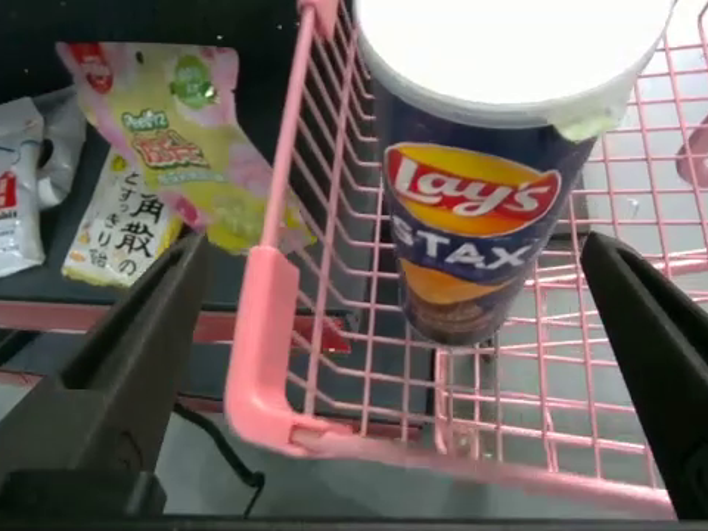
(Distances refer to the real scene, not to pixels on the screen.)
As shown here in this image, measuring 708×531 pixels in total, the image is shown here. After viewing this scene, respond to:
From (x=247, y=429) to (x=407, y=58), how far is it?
13.4cm

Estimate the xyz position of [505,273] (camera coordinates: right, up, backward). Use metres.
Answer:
(0.057, -0.003, -0.184)

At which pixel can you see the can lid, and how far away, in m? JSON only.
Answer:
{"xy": [506, 43], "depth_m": 0.103}

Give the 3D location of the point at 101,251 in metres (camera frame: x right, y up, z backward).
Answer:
(-0.264, 0.015, -0.503)

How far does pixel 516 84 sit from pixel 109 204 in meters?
0.514

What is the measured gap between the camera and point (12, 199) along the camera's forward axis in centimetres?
55.4

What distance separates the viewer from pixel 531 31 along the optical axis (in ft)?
0.338

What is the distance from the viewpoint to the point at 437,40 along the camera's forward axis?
4.22 inches

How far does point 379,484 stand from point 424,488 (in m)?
0.079

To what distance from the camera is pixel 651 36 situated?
97mm

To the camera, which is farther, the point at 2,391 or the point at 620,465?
the point at 2,391

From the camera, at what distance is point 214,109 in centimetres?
31.4

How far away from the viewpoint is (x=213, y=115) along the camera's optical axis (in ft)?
1.042

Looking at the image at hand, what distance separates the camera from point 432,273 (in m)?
0.192

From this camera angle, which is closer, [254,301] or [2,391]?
[254,301]

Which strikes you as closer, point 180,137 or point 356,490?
point 180,137

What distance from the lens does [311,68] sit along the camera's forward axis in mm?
267

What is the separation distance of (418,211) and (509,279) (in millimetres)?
61
